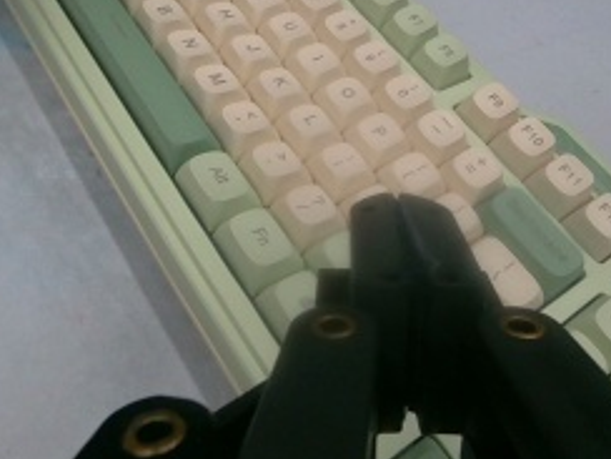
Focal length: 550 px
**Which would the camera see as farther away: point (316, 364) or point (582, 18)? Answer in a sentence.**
In terms of distance to the camera, between point (316, 364) and point (582, 18) the larger belongs to point (582, 18).

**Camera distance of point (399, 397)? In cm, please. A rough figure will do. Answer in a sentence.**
Point (399, 397) appears at a camera distance of 8 centimetres.

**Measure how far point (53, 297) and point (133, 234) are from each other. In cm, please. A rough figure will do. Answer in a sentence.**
In the real scene, point (53, 297) and point (133, 234) are separated by 3 centimetres, point to point.

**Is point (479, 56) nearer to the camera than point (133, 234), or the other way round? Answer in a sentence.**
The nearer to the camera, of point (133, 234) and point (479, 56), is point (133, 234).

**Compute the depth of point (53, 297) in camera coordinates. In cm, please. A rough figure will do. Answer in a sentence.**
In camera coordinates, point (53, 297) has a depth of 16 centimetres.

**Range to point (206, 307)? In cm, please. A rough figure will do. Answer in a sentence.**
The distance from the camera to point (206, 307) is 15 centimetres.

